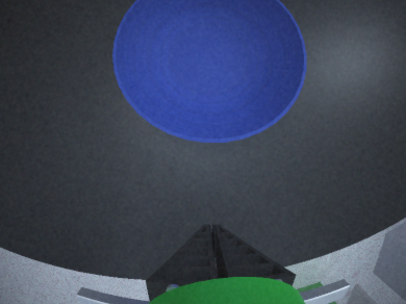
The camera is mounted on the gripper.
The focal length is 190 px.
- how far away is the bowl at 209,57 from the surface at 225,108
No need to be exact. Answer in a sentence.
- The actual distance between the surface at 225,108 and the bowl at 209,57 is close to 6 centimeters.
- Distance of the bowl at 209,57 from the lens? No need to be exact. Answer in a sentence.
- From the look of it, the bowl at 209,57 is 18 centimeters from the camera.
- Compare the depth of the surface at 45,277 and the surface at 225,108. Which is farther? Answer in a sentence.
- For the surface at 45,277 versus the surface at 225,108, the deeper object is the surface at 45,277.
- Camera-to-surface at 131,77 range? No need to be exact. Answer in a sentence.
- The z-distance from the camera to the surface at 131,77 is 15 centimeters.
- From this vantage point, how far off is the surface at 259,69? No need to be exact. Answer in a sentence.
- The depth at the surface at 259,69 is 18 centimeters.
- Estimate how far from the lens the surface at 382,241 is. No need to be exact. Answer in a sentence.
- The surface at 382,241 lies at roughly 106 centimeters from the camera.
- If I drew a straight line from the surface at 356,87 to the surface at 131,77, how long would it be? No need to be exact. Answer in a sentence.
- Going straight from the surface at 356,87 to the surface at 131,77 covers 27 centimeters.
